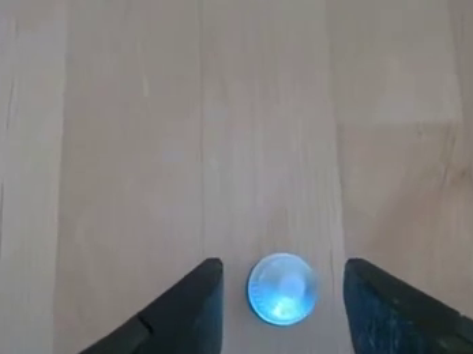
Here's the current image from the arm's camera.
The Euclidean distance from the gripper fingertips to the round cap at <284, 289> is 1.1 inches.
